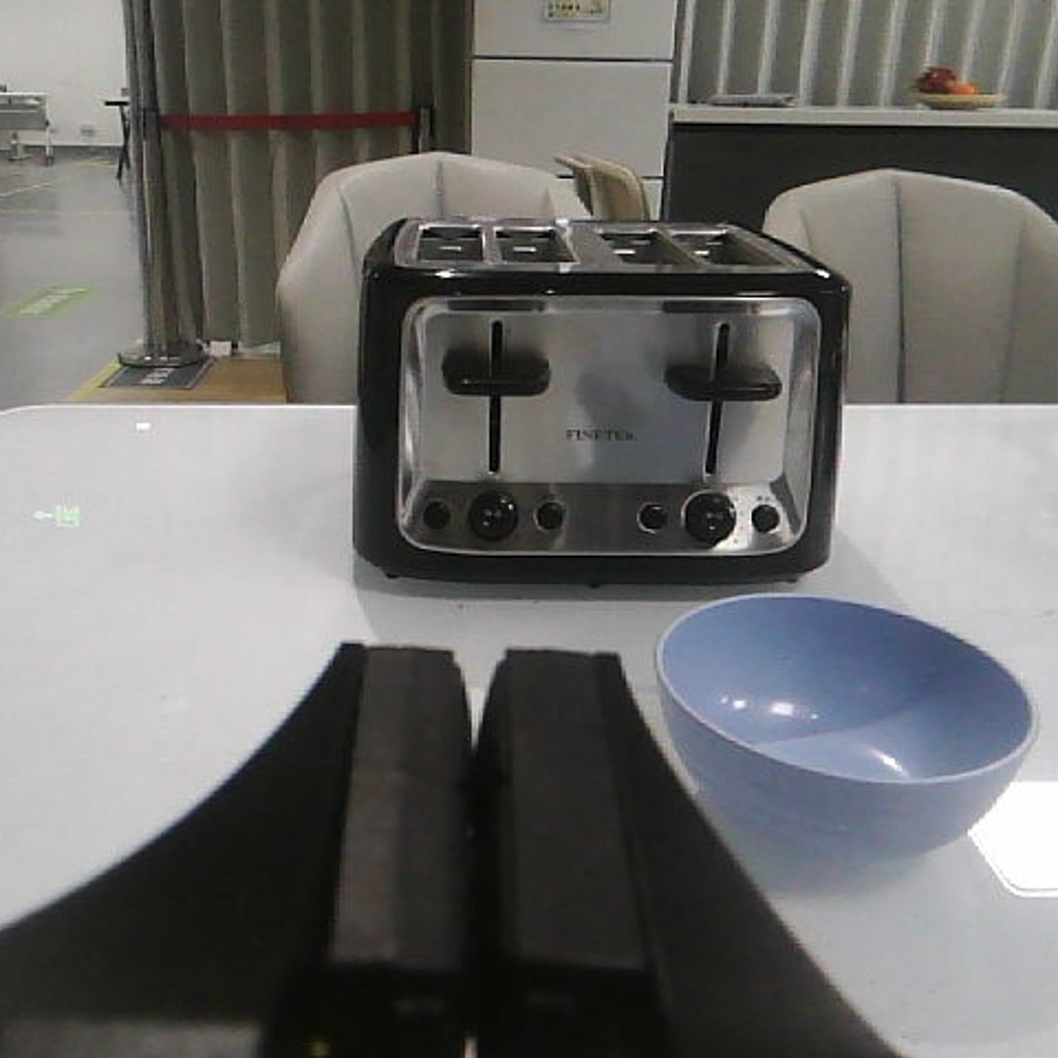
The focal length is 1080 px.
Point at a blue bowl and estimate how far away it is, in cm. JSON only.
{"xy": [847, 721], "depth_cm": 45.4}
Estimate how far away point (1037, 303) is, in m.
1.428
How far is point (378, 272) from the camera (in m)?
0.556
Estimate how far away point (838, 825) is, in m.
0.355
